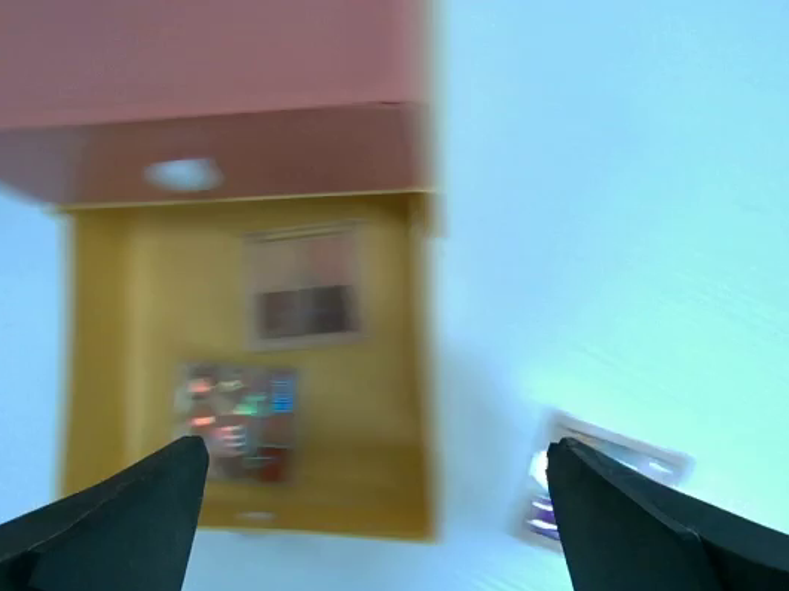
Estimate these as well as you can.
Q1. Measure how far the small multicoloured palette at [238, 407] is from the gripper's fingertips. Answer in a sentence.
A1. From the fingertips, the distance to the small multicoloured palette at [238, 407] comes to 0.194 meters.

